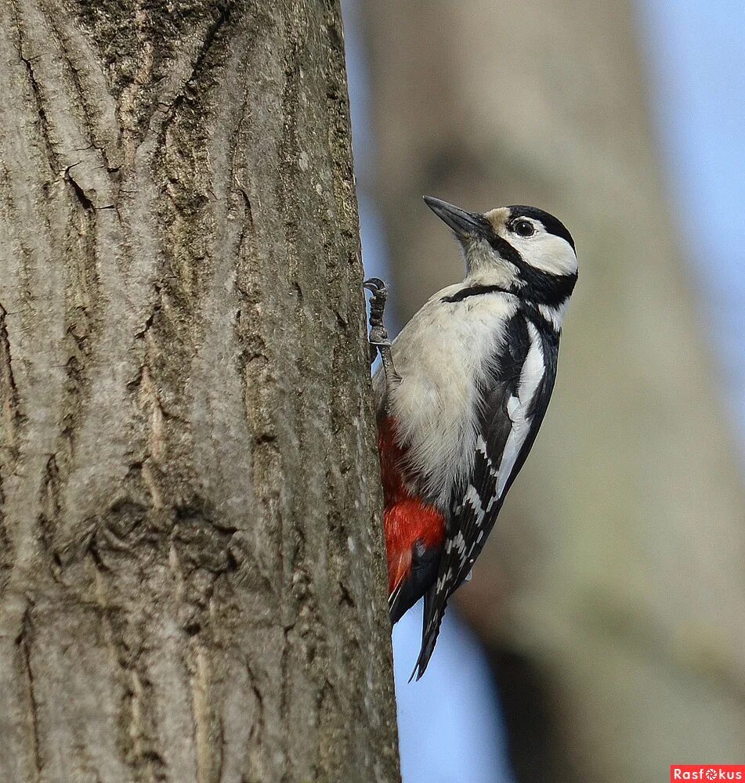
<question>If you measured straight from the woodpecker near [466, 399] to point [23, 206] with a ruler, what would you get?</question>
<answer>Approx. 236 mm</answer>
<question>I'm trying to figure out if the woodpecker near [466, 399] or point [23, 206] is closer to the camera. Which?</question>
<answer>Point [23, 206]</answer>
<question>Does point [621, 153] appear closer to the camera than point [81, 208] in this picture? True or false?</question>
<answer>False</answer>
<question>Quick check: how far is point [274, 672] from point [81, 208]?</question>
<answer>Approx. 119 mm</answer>
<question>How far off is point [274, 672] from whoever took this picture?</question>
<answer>Approx. 344 mm</answer>
